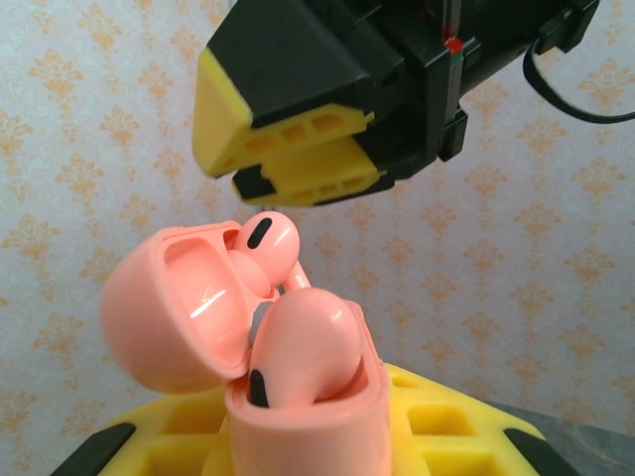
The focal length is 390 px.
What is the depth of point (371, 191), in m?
0.18
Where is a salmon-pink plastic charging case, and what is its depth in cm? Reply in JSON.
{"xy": [203, 344], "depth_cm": 4.4}
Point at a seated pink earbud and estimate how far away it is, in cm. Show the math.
Position in the image: (305, 361)
Edge pixels: (305, 288), (305, 405)
Size in pixels = 405 - 288 = 117 px
Physical size ~ 1.5 cm
Distance = focal length * physical size / size in pixels = 390 * 1.5 / 117 = 5.0 cm
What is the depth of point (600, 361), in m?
0.57
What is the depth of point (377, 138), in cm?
16.5
